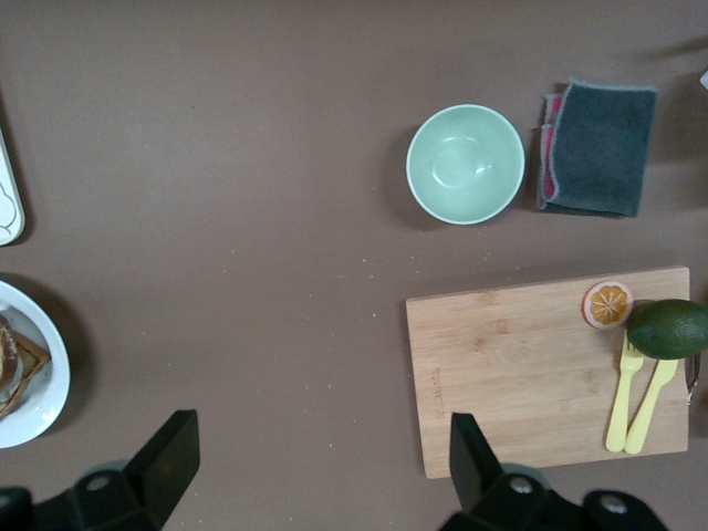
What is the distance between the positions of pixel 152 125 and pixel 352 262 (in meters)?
0.278

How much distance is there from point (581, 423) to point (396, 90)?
457mm

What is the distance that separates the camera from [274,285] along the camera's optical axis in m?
0.517

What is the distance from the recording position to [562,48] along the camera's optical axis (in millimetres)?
461

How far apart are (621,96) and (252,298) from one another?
47.0 centimetres

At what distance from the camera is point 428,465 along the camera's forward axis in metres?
0.541

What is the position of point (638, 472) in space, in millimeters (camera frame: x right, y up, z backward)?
(364, -266, -547)

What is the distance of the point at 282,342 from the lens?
0.530 metres

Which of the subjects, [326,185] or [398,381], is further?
[398,381]

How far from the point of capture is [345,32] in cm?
46.4

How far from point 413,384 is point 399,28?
1.356ft

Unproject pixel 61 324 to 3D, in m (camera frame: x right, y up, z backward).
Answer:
(-0.372, -0.072, -0.534)

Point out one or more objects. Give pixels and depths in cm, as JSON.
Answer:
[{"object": "avocado", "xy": [669, 328], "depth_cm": 44.1}]

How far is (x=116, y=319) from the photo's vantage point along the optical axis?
53.1 cm

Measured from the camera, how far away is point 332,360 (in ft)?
1.746

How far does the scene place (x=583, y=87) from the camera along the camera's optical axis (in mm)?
455

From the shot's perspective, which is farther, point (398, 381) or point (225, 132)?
point (398, 381)
